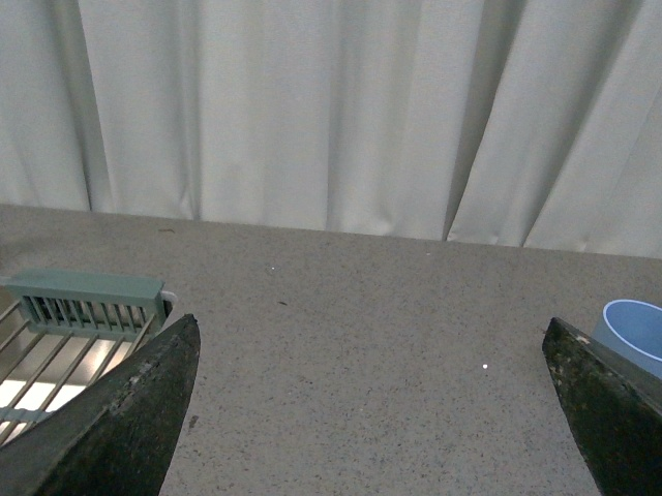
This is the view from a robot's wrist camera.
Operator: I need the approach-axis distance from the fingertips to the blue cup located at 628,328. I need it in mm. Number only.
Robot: 235
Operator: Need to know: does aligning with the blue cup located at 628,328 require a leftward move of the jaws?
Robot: No.
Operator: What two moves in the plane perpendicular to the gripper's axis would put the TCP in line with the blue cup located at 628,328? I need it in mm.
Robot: right 285 and down 196
